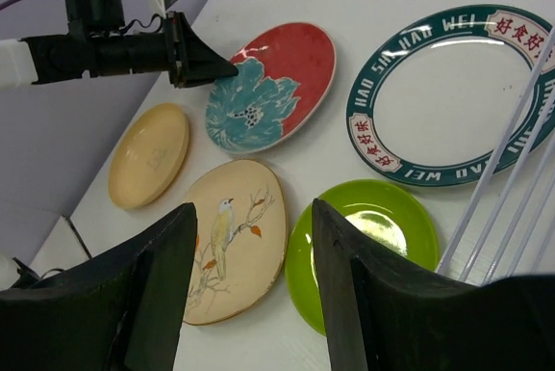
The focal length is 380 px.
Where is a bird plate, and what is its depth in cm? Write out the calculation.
Position in the image: (237, 198)
Edge pixels: (235, 161), (235, 314)
Apparent size = 314 − 161 = 153 px
Physical size ≈ 18.7 cm
Depth = focal length × physical size / apparent size = 380 × 18.7 / 153 = 46.4 cm
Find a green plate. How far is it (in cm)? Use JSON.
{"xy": [382, 209], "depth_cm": 36.3}
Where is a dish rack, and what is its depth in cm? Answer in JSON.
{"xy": [533, 244], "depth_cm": 28.5}
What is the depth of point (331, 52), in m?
0.47
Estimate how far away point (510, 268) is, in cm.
28.4
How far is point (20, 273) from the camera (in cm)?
48.4
